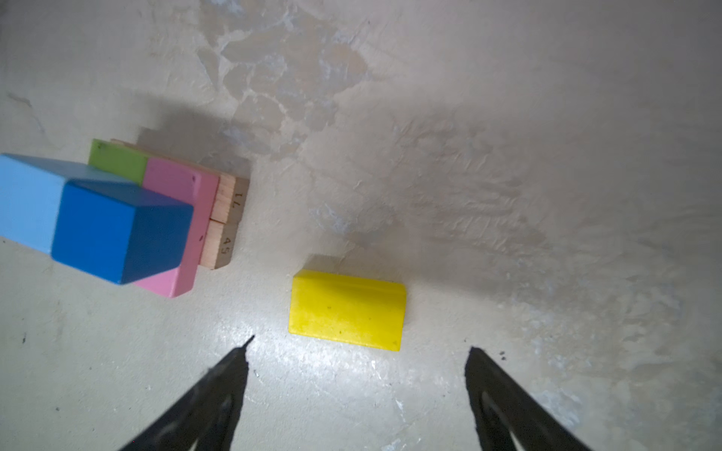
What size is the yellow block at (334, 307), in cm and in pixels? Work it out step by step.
Physical size ≈ 5.9 cm
Edge pixels: (291, 301), (403, 318)
Size in pixels = √((403 - 291)² + (318 - 301)²) = 113 px
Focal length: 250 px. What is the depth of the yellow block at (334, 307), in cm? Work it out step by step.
Distance = focal length × physical size / size in pixels = 250 × 5.9 / 113 = 13.1 cm
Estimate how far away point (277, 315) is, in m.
0.153
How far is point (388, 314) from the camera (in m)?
0.131
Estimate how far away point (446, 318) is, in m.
0.144
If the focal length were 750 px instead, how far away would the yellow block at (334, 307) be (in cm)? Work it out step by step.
Distance = focal length × physical size / size in pixels = 750 × 5.9 / 113 = 39.2 cm
